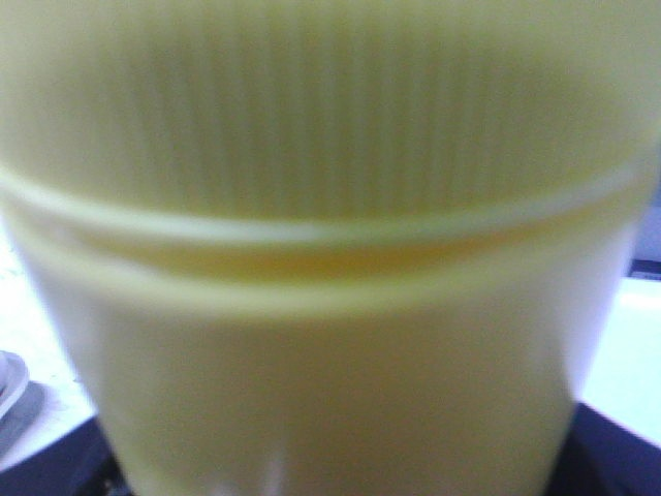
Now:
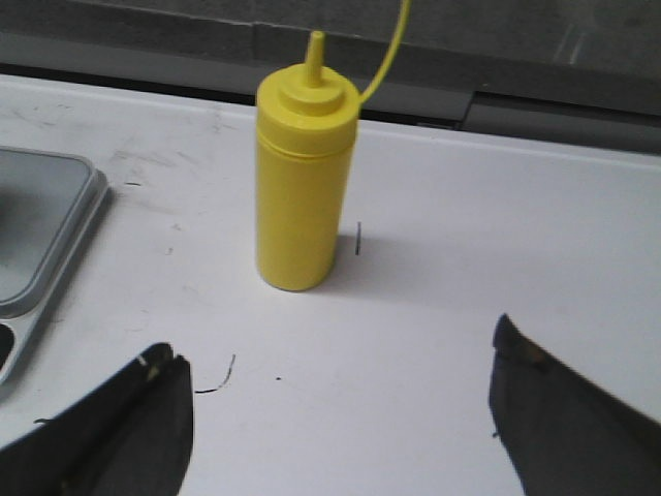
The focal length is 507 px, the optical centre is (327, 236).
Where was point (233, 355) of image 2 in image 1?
out of view
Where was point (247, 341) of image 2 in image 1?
out of view
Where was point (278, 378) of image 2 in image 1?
out of view
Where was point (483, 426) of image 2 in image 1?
out of view
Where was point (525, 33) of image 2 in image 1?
out of view
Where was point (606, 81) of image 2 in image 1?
out of view
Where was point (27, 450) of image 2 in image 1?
on the gripper
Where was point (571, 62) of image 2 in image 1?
out of view
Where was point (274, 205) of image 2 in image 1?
out of view
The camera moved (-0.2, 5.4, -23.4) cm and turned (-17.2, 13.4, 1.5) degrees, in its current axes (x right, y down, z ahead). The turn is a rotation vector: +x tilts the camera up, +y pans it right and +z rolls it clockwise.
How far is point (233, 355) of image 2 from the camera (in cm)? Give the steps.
Match in image 1: out of view, so can't triangulate
Depth by eye ≈ 36.8 cm
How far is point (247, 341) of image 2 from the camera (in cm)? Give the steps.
Match in image 1: out of view, so can't triangulate
Depth by eye ≈ 37.6 cm
